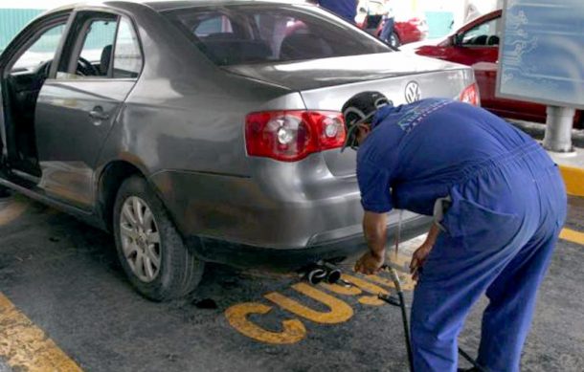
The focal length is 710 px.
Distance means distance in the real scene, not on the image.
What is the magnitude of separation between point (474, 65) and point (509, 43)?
1527 mm

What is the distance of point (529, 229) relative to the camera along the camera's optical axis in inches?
87.1

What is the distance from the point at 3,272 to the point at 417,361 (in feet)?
8.54

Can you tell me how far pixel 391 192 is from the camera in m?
2.38

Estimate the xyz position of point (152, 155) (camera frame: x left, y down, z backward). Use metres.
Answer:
(0.63, -0.14, -3.21)

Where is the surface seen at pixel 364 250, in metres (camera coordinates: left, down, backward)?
(-0.31, 0.28, -3.06)

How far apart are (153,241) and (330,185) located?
99 centimetres

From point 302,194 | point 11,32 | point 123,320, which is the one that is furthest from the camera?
point 11,32

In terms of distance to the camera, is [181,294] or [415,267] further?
[181,294]

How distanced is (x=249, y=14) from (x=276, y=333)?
1.68 meters

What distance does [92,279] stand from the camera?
3.87 meters

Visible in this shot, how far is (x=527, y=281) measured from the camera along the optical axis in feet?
8.13

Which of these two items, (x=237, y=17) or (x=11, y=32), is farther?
(x=11, y=32)

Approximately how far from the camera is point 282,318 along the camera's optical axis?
3383mm

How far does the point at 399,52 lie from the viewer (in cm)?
392

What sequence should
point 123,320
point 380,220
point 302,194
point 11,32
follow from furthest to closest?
point 11,32
point 123,320
point 302,194
point 380,220

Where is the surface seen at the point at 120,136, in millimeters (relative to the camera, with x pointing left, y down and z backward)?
(826, -239, -3393)

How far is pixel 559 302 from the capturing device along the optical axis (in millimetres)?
3525

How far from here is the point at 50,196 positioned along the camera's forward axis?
4.15 meters

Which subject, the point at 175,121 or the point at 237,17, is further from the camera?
the point at 237,17

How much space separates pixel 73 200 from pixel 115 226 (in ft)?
1.44

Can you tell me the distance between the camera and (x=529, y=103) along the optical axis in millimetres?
7188

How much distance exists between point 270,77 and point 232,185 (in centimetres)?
50
